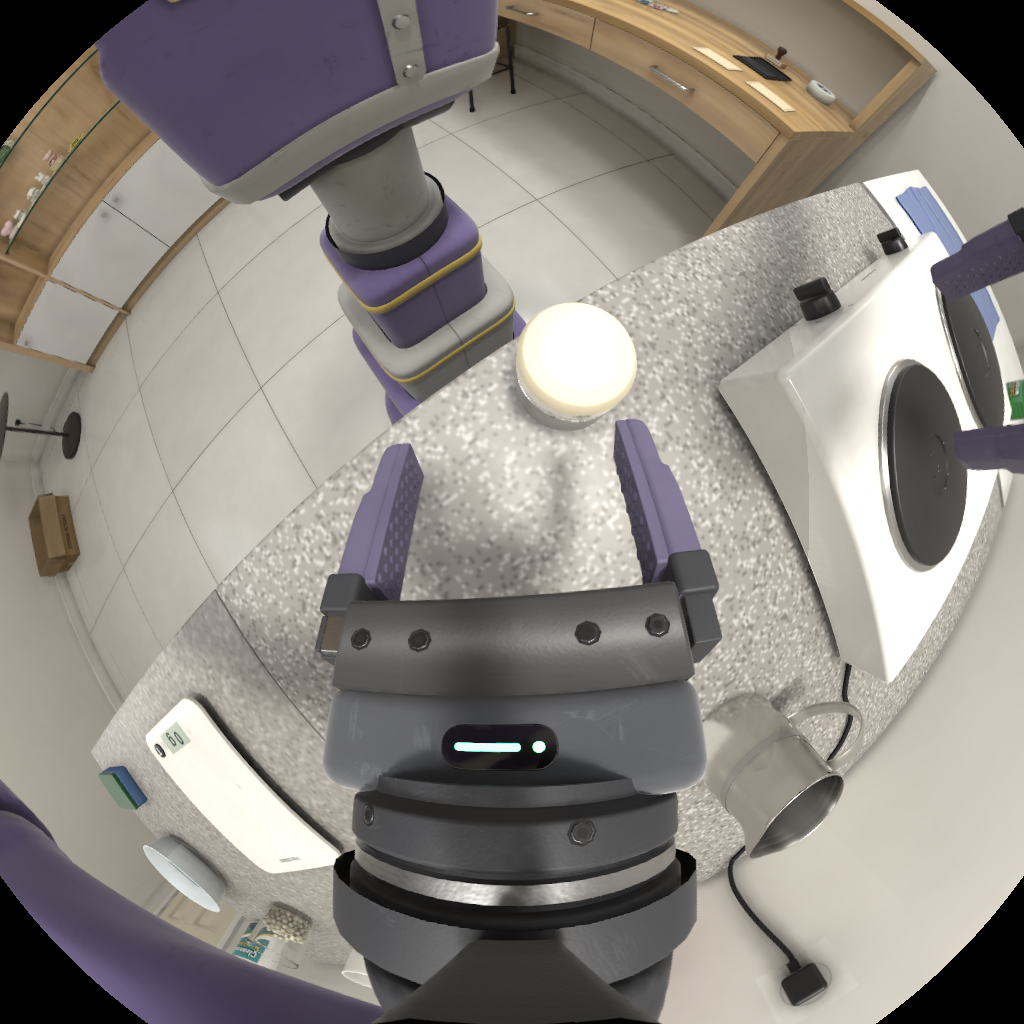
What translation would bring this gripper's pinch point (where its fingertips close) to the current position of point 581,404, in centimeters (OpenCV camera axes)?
(3.2, -2.9, 4.4)

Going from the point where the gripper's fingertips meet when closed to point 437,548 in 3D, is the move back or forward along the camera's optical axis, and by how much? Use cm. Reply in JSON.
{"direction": "forward", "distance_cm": 10.5}

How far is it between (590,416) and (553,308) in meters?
0.059

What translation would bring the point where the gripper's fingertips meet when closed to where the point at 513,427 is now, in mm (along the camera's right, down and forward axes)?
(0, -30, 102)

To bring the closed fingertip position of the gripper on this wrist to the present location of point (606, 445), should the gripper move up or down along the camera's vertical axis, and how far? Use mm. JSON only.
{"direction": "up", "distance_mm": 20}

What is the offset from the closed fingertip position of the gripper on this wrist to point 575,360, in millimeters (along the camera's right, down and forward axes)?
(29, -50, 39)

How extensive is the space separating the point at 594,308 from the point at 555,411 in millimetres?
58

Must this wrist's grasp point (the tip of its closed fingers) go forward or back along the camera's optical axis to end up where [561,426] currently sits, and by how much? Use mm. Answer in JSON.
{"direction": "forward", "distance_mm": 85}

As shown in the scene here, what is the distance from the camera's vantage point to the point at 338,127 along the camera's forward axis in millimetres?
111

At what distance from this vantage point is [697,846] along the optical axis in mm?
248

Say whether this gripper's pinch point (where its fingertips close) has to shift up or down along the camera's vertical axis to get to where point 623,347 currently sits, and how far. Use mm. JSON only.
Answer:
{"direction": "up", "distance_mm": 59}

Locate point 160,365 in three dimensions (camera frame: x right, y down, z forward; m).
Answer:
(-1.562, -0.651, 1.073)

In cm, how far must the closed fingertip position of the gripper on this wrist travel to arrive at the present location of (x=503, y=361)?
12.4

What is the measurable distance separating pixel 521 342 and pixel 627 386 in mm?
56

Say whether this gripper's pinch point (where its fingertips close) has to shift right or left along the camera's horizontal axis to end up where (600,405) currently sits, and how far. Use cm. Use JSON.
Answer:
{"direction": "right", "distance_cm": 4.2}

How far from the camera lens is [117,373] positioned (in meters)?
1.070

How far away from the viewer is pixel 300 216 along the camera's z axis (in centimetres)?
105.0

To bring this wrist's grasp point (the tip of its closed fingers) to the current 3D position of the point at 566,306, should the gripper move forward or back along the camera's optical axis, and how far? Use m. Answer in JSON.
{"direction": "forward", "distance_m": 0.041}

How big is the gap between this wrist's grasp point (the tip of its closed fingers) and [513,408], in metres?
0.110

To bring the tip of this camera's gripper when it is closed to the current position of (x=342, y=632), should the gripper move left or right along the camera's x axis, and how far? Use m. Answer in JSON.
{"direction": "left", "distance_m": 0.036}
